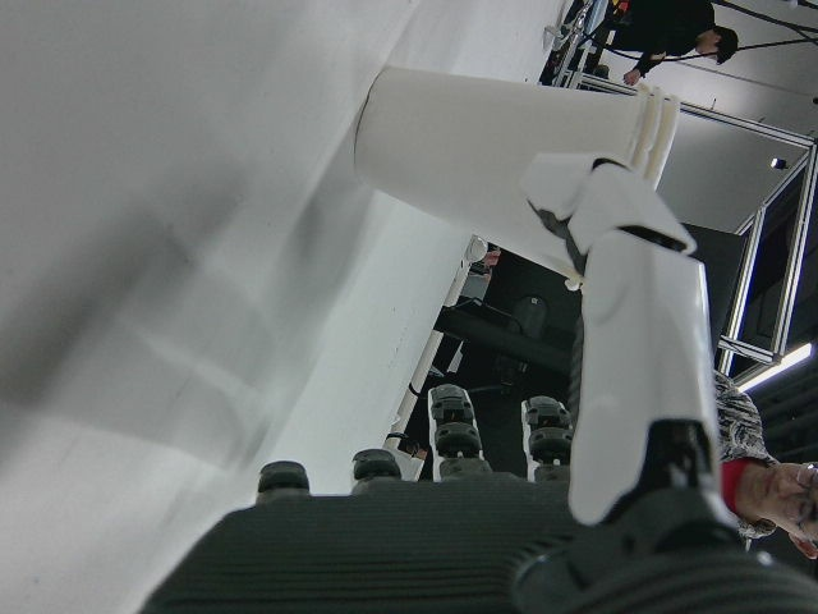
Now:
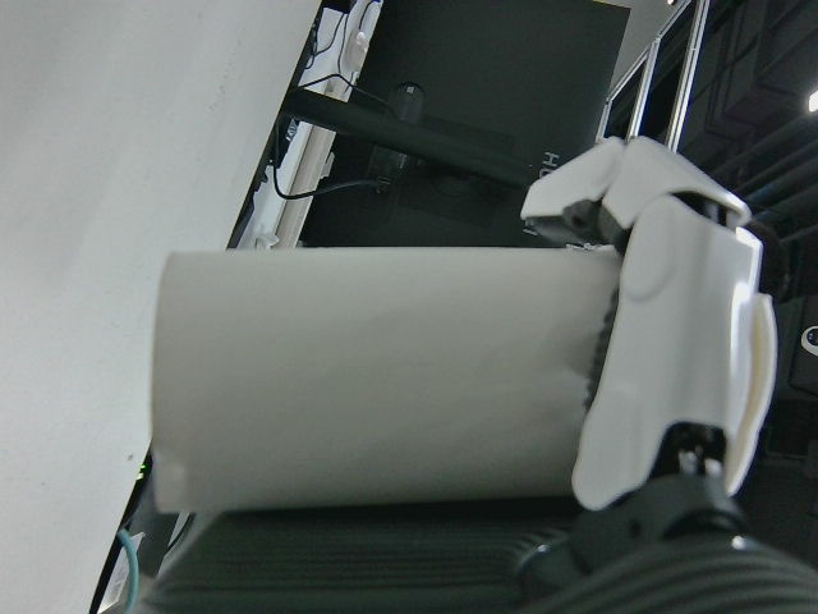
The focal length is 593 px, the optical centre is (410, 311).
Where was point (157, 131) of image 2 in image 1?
[354, 401]
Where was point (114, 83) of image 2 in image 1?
[338, 385]
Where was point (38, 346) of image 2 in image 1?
hidden
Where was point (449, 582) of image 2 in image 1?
on the gripper
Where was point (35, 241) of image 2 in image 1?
hidden
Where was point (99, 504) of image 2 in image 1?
out of view
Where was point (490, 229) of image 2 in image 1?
hidden
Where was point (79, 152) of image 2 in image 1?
[309, 443]
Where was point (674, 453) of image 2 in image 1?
on the gripper
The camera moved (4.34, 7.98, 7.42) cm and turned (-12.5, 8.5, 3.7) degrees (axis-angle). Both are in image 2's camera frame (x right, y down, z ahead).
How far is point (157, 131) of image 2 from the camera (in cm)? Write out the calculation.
Match in image 1: (354, 401)
Lens distortion: small
With the camera's turn undone = (354, 401) rotated by (12.5, -8.5, -3.7) degrees = (266, 278)
Parallax in y = 278 - 131 = 147 px
Pixels from centre = 278 - 311 = -33 px
Depth = (focal length * move down - pixels from centre * move ahead) / parallax = (593 * 7.98 - (-33) * 7.42) / 147 = (4732.14 - (-244.86)) / 147 = 4977 / 147 = 33.9 cm
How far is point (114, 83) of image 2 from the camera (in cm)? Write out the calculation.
Match in image 1: (338, 385)
Lens distortion: small
With the camera's turn undone = (338, 385) rotated by (12.5, -8.5, -3.7) degrees = (248, 263)
Parallax in y = 263 - 83 = 180 px
Pixels from centre = 263 - 311 = -48 px
Depth = (focal length * move down - pixels from centre * move ahead) / parallax = (593 * 7.98 - (-48) * 7.42) / 180 = (4732.14 - (-356.16)) / 180 = 5088.3 / 180 = 28.3 cm
